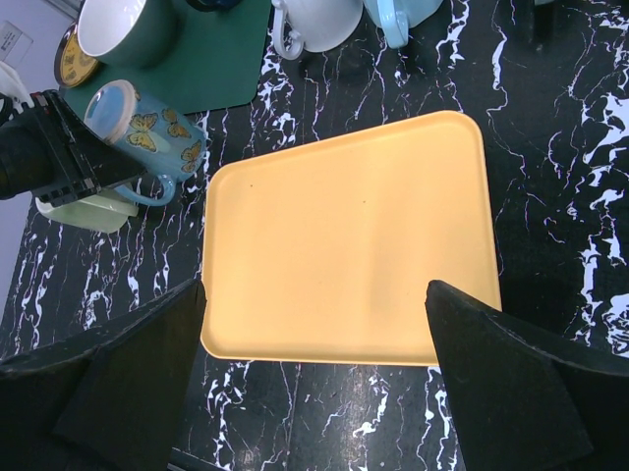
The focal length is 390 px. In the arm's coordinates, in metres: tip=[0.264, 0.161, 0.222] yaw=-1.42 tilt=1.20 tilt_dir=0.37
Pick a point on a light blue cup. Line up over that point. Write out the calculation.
Light blue cup: pixel (125, 117)
Spot straight below the gripper: (435, 318)
Error right in the image ≈ -0.272 m
Error up in the image ≈ 0.211 m
Image right, in the arm's axes = (cos(yaw), sin(yaw)) = (cos(-1.42), sin(-1.42)) = (0.150, -0.989)
Image up, in the arm's axes = (-sin(yaw), cos(yaw)) = (0.989, 0.150)
Move = error right * image right + error up * image up = -0.272 * (0.150, -0.989) + 0.211 * (0.989, 0.150) = (0.168, 0.301) m
Goal = tip + move = (0.264, 0.161) + (0.168, 0.301) = (0.432, 0.462) m
Distance to move = sqrt(0.168^2 + 0.301^2) = 0.345 m
Lined up to begin with (within 0.02 m)? 0.345 >= 0.02, so no
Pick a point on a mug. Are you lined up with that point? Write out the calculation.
Mug: pixel (321, 24)
Spot straight below the gripper: (435, 318)
Error right in the image ≈ -0.081 m
Error up in the image ≈ 0.310 m
Image right, in the arm's axes = (cos(yaw), sin(yaw)) = (cos(-1.42), sin(-1.42)) = (0.150, -0.989)
Image up, in the arm's axes = (-sin(yaw), cos(yaw)) = (0.989, 0.150)
Move = error right * image right + error up * image up = -0.081 * (0.150, -0.989) + 0.310 * (0.989, 0.150) = (0.294, 0.127) m
Goal = tip + move = (0.264, 0.161) + (0.294, 0.127) = (0.558, 0.288) m
Distance to move = sqrt(0.294^2 + 0.127^2) = 0.320 m
Lined up (within 0.02 m)? 0.320 >= 0.02, so no
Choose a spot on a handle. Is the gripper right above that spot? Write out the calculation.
Handle: pixel (293, 51)
Spot straight below the gripper: (435, 318)
Error right in the image ≈ -0.124 m
Error up in the image ≈ 0.301 m
Image right, in the arm's axes = (cos(yaw), sin(yaw)) = (cos(-1.42), sin(-1.42)) = (0.150, -0.989)
Image up, in the arm's axes = (-sin(yaw), cos(yaw)) = (0.989, 0.150)
Move = error right * image right + error up * image up = -0.124 * (0.150, -0.989) + 0.301 * (0.989, 0.150) = (0.279, 0.168) m
Goal = tip + move = (0.264, 0.161) + (0.279, 0.168) = (0.543, 0.329) m
Distance to move = sqrt(0.279^2 + 0.168^2) = 0.326 m
Lined up (within 0.02 m)? 0.326 >= 0.02, so no
